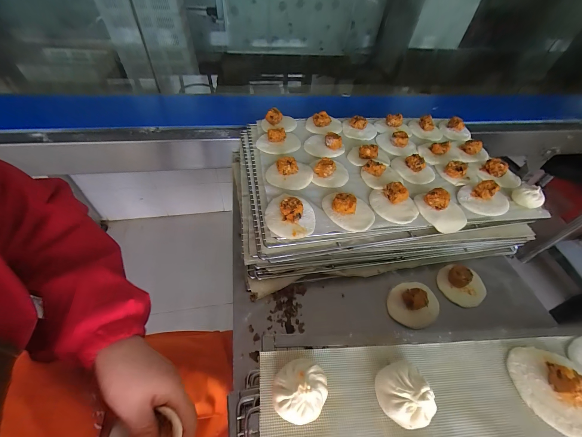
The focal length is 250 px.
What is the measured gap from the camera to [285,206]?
44.2 cm

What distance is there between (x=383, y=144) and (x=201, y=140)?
0.50 m

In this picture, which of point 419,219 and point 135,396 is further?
point 419,219

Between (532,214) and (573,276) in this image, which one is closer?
(532,214)

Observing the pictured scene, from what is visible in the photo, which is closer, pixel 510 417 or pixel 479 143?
pixel 510 417

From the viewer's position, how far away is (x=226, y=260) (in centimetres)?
154.9

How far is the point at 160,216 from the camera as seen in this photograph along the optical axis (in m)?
1.53

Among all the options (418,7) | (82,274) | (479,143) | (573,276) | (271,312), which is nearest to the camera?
(82,274)

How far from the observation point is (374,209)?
0.49 metres

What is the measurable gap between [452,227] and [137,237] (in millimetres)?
1455

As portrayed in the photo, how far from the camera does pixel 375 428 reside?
253 mm

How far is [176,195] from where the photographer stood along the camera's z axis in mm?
1470

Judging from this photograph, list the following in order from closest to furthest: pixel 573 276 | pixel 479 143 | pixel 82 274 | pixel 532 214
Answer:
1. pixel 82 274
2. pixel 532 214
3. pixel 479 143
4. pixel 573 276

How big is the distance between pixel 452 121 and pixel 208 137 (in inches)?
26.78

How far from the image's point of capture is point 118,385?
0.781ft

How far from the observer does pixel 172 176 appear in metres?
1.37

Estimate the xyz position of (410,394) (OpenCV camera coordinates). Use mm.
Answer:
(115, 169, 240)

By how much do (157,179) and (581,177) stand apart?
6.764 ft

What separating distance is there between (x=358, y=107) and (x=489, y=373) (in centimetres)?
99.4

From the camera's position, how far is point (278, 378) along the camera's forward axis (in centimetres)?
24.9

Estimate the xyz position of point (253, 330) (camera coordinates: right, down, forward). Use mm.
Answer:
(-64, 192, 430)

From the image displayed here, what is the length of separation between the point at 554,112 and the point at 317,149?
3.923 ft

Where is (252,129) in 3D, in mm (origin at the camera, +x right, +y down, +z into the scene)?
(-102, -236, 659)
